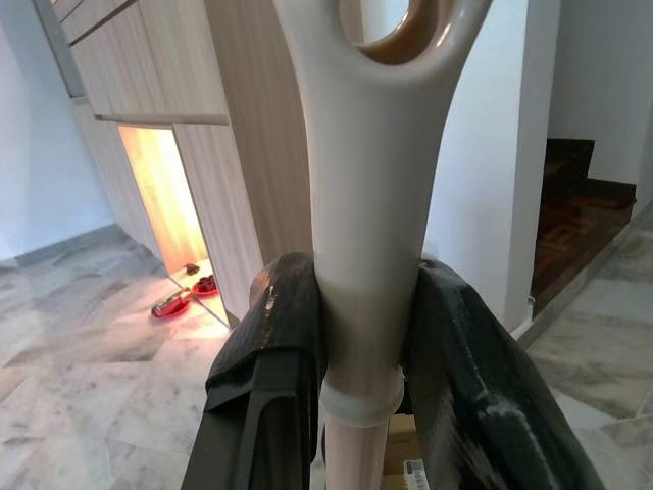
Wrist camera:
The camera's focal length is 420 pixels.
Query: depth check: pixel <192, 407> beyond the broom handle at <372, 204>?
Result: Yes.
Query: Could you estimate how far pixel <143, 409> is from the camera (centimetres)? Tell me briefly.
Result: The camera is separated from pixel <143, 409> by 119.2cm.
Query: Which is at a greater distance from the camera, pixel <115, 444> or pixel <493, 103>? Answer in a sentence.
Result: Of the pair pixel <115, 444> and pixel <493, 103>, the one farther out is pixel <115, 444>.
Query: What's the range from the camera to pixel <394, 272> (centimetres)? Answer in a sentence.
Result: The distance between the camera and pixel <394, 272> comes out to 7.6cm.
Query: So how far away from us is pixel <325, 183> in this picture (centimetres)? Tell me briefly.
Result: Looking through the camera, pixel <325, 183> is about 7.0cm away.
